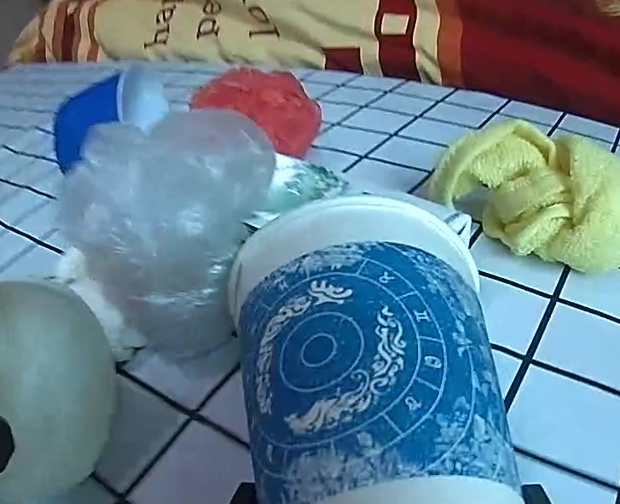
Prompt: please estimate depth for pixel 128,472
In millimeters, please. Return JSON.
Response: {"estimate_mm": 156}

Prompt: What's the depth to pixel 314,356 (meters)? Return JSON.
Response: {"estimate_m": 0.104}

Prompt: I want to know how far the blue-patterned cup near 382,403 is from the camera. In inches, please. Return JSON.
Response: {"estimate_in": 3.7}

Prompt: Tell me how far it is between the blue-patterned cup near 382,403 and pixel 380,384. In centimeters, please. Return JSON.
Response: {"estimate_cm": 0.4}

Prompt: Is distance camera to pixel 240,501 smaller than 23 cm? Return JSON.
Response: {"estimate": true}

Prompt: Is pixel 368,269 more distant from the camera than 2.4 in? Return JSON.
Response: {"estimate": true}

